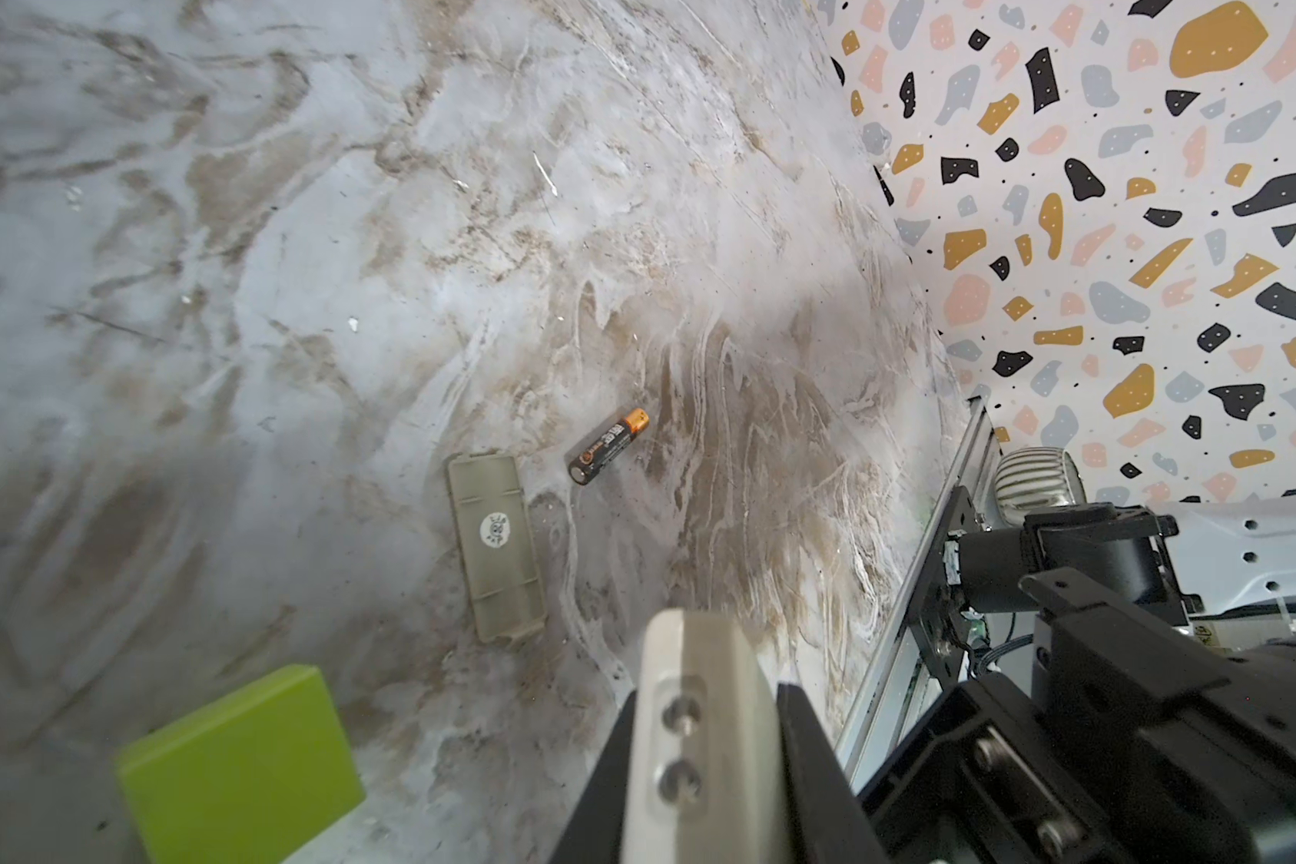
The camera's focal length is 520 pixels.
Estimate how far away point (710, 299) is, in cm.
29.9
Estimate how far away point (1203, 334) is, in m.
0.562
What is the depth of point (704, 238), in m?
0.310
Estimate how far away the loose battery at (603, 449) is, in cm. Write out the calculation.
Real size: about 4.1 cm
Edges: (573, 478), (644, 411)
Size in the image = sqrt((644 - 573)^2 + (478 - 411)^2) = 98 px
Depth = focal length * real size / size in the image = 520 * 4.1 / 98 = 21.8 cm
